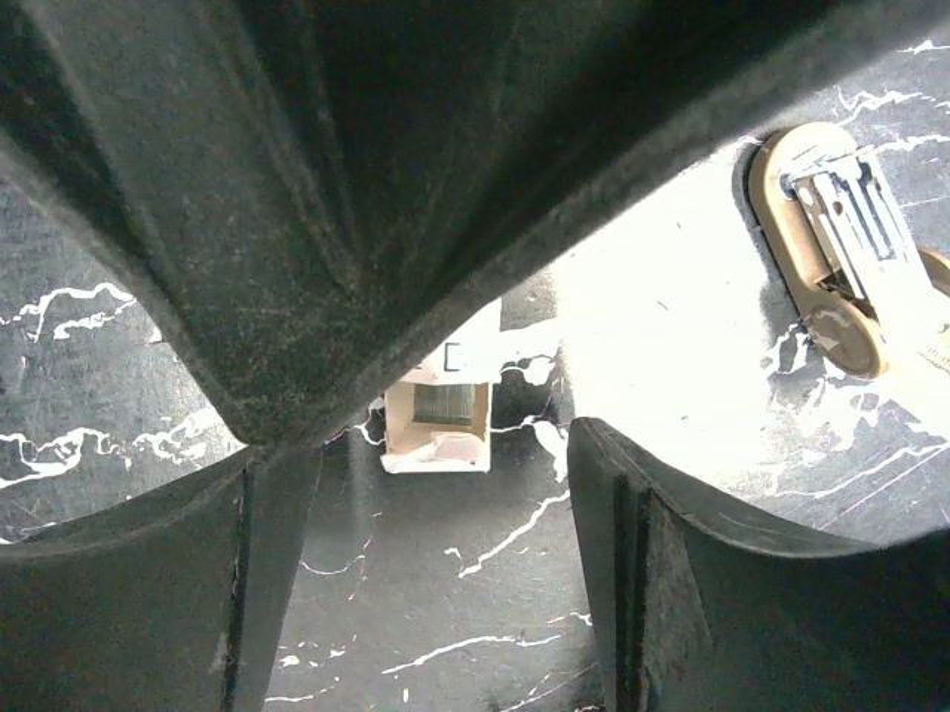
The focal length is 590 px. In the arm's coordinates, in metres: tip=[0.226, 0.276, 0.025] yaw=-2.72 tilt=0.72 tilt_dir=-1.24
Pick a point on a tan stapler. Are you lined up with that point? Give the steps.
Tan stapler: at (869, 289)
Where the gripper would land if lowered straight down: (443, 424)
Error right in the picture ~ 0.105 m
Error up in the picture ~ 0.035 m
Picture right, in the arm's axes = (cos(yaw), sin(yaw)) = (cos(-2.72), sin(-2.72)) = (-0.912, -0.409)
Picture up, in the arm's axes = (-sin(yaw), cos(yaw)) = (0.409, -0.912)
Move = error right * picture right + error up * picture up = 0.105 * (-0.912, -0.409) + 0.035 * (0.409, -0.912) = (-0.081, -0.075) m
Target = tip + move = (0.226, 0.276) + (-0.081, -0.075) = (0.145, 0.201) m
Distance to move = sqrt((-0.081)**2 + (-0.075)**2) = 0.110 m
Lined up (within 0.02 m)? 0.110 >= 0.02, so no
